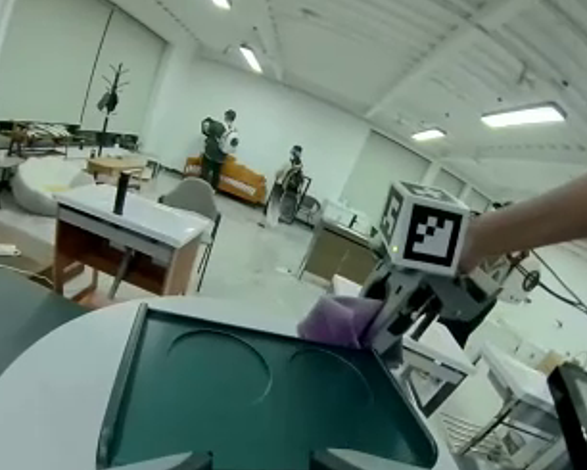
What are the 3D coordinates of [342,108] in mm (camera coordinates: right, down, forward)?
(928, -2412, 5556)

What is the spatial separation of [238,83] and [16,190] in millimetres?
4328

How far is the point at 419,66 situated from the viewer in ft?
10.37

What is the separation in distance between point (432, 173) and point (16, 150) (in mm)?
6427

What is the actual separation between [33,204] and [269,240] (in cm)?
305.0

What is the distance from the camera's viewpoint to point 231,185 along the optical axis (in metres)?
5.75

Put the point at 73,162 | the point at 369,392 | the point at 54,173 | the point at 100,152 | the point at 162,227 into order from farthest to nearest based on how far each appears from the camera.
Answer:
the point at 100,152
the point at 73,162
the point at 54,173
the point at 162,227
the point at 369,392

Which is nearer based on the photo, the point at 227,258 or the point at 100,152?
the point at 227,258

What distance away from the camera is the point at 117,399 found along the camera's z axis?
12.4cm

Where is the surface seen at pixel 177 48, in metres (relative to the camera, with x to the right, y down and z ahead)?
(-2.048, -3.608, 5.045)

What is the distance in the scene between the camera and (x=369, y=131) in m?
5.62

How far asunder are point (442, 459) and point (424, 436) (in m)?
0.15

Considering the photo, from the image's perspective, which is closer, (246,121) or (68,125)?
(68,125)

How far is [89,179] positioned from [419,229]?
12.790 feet

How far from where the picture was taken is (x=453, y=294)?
278 mm

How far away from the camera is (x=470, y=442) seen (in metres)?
1.25

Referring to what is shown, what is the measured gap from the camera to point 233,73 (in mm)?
5415

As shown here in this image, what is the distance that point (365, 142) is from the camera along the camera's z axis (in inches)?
222.15

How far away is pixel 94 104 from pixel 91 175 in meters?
1.71

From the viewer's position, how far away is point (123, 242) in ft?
3.53

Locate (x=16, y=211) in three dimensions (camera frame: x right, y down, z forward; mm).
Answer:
(-2623, -390, 2157)

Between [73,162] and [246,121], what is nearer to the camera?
[73,162]

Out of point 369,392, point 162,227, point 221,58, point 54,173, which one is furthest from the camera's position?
point 221,58
